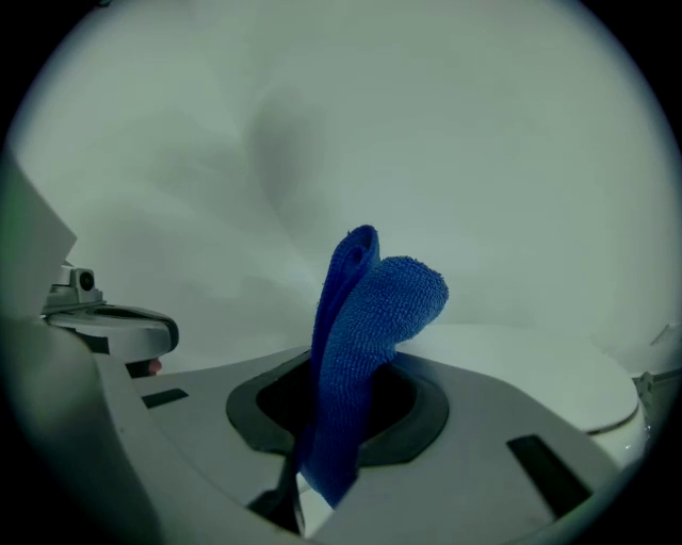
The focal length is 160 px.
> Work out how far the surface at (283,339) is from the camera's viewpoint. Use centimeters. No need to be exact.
Close to 55 cm.
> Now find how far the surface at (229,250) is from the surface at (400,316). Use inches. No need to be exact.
About 20 in apart.
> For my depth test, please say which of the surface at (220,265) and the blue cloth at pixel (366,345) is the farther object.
The surface at (220,265) is the more distant one.
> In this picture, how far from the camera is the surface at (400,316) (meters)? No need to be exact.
Estimated at 0.07 m.
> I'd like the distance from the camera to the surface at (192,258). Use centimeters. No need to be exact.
I'd estimate 34 cm.
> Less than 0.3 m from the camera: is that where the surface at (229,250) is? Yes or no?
No
